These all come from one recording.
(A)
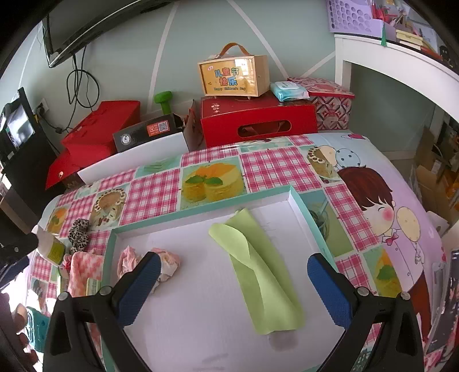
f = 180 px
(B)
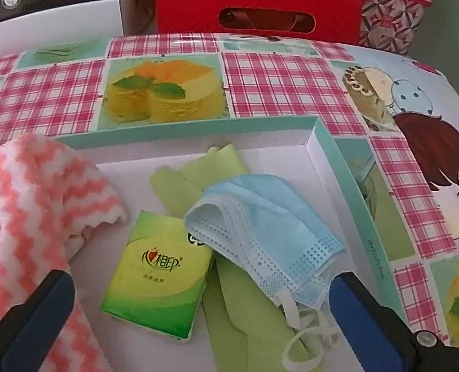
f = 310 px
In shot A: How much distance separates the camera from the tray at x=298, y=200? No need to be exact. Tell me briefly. 23 centimeters from the camera.
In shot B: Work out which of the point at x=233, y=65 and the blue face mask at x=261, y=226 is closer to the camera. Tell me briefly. The blue face mask at x=261, y=226, by the look of it.
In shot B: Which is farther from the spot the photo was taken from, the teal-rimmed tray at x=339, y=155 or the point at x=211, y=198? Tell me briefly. The teal-rimmed tray at x=339, y=155 is further.
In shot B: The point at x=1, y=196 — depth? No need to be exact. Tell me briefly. That's 12 centimeters.
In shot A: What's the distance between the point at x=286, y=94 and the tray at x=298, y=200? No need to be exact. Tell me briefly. Straight line: 36 centimeters.
